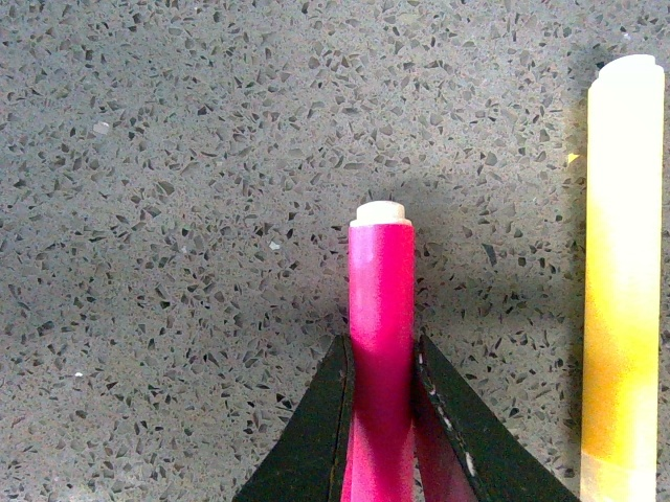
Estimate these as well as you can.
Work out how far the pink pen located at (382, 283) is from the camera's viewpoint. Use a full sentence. The estimated depth of the pink pen located at (382, 283) from the camera is 88 millimetres.
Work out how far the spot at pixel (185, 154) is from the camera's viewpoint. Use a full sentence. The estimated depth of the spot at pixel (185, 154) from the camera is 105 millimetres.
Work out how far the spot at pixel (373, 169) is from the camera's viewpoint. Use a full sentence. The estimated depth of the spot at pixel (373, 169) from the camera is 104 millimetres.
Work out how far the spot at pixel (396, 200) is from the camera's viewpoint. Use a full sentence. The estimated depth of the spot at pixel (396, 200) from the camera is 103 millimetres.
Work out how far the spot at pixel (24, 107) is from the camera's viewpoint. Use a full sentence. The estimated depth of the spot at pixel (24, 107) from the camera is 106 millimetres.
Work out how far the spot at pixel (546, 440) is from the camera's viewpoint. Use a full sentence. The estimated depth of the spot at pixel (546, 440) from the camera is 103 millimetres.
